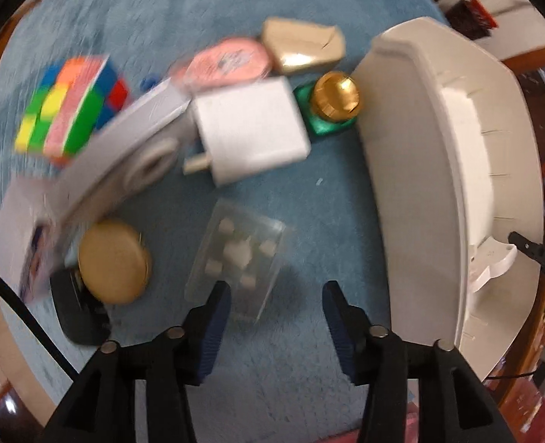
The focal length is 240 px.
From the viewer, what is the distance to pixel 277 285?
15.7 cm

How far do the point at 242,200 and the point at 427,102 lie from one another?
0.122 meters

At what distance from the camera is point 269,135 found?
0.402ft

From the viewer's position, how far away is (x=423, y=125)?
0.090 meters

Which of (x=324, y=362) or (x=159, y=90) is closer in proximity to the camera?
(x=159, y=90)

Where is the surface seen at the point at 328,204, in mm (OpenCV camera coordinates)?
(40, -12, 162)

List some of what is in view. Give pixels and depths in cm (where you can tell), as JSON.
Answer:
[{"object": "clear box", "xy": [237, 264]}, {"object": "white bin", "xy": [419, 185], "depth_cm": 10.7}, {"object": "blue cloth", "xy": [327, 200], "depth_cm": 16.2}]

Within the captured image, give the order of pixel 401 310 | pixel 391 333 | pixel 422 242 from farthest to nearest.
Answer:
1. pixel 401 310
2. pixel 422 242
3. pixel 391 333

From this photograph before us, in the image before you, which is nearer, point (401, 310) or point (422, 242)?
point (422, 242)

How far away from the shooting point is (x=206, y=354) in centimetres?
7.4

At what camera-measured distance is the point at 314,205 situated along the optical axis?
6.31 inches

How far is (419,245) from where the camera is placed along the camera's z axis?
11.8cm

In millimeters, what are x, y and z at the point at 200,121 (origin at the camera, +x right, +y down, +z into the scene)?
(-38, -54, 114)

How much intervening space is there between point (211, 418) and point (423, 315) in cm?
19.5

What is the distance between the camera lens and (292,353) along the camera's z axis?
0.162 meters

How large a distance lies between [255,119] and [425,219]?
4.25 inches

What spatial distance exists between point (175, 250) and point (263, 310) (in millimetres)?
72

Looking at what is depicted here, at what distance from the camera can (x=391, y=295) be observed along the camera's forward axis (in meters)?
0.163
